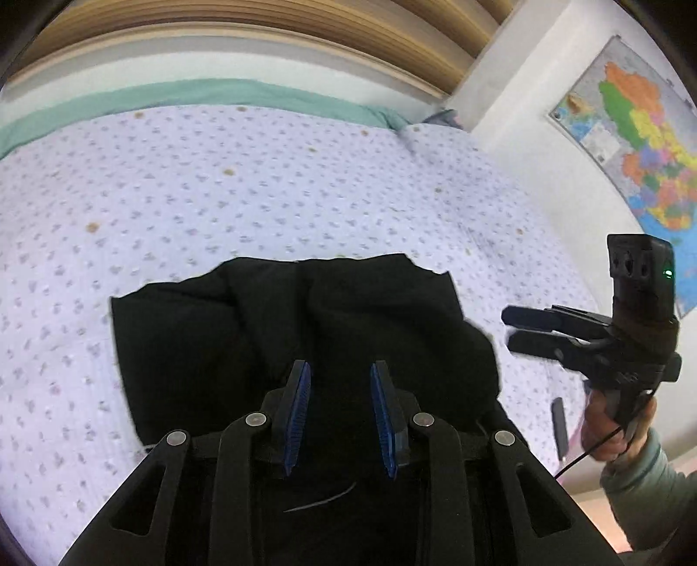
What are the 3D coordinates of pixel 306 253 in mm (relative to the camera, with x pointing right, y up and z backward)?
(-55, 67, -391)

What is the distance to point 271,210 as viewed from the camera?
39.6 centimetres

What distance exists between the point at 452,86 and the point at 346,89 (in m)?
0.393

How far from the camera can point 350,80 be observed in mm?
594

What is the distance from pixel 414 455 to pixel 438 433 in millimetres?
10

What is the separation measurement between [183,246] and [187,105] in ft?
1.222

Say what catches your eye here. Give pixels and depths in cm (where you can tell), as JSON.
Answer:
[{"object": "flower-print quilt", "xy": [217, 186]}, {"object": "black jacket", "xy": [261, 330], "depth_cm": 24.4}, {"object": "wall map", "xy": [644, 139]}]

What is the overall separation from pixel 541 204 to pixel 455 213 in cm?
47.7

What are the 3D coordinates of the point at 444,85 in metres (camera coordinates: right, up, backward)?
(0.347, 0.730, -0.653)

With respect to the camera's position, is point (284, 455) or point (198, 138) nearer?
point (284, 455)

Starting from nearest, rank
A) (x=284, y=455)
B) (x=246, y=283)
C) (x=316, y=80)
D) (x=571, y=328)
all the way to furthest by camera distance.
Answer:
(x=284, y=455) < (x=571, y=328) < (x=246, y=283) < (x=316, y=80)

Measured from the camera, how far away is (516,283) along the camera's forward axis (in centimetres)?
59.1

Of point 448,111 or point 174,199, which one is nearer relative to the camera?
point 174,199

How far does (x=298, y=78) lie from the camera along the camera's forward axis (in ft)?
1.771

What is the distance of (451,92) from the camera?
692 mm

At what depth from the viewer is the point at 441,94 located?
0.687m

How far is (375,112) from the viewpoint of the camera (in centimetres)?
71.0

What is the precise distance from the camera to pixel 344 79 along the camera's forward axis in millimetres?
588
